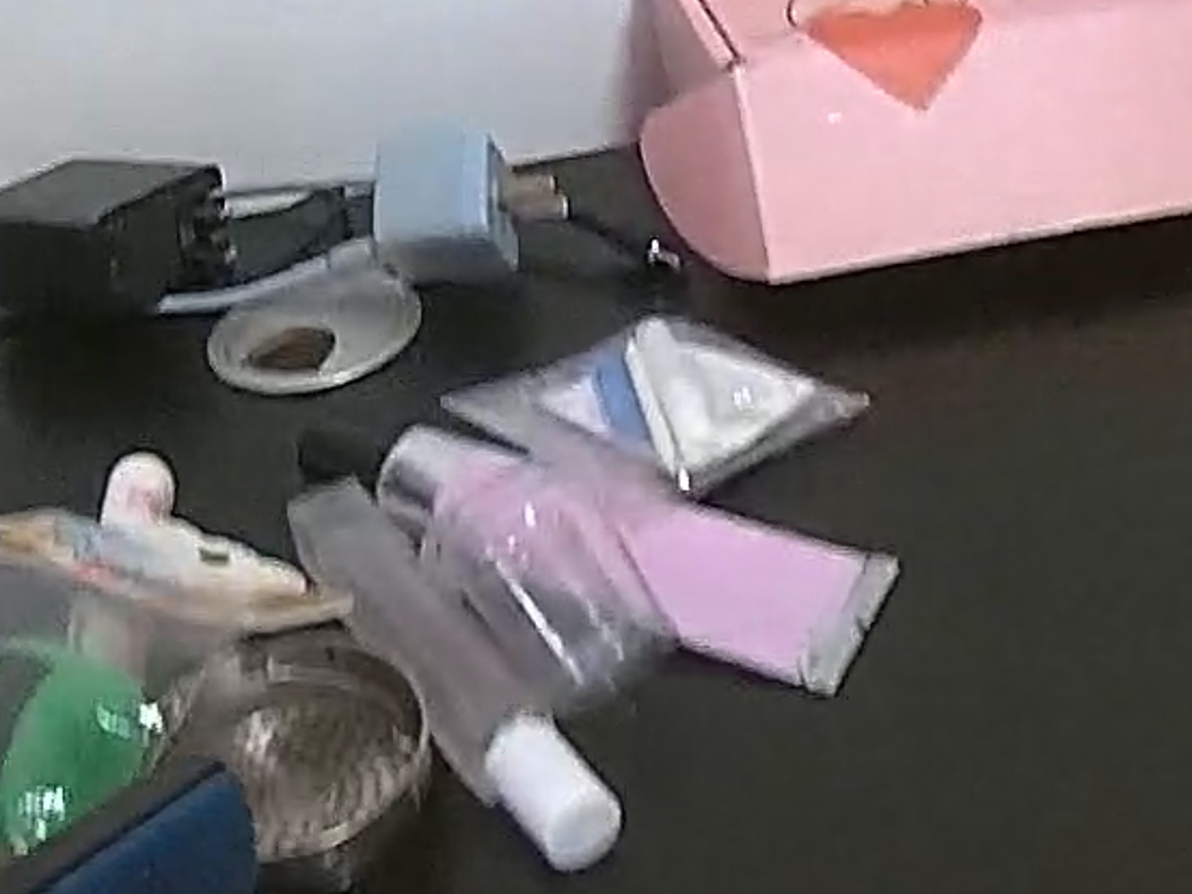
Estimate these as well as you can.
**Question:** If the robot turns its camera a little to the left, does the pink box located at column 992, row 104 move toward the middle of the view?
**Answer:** no

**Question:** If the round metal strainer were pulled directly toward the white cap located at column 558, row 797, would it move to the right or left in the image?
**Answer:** right

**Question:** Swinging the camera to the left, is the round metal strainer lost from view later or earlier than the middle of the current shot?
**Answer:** later

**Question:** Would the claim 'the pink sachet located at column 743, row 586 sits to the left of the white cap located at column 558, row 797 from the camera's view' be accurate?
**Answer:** no

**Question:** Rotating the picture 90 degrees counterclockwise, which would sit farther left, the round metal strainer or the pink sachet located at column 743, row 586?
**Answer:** the pink sachet

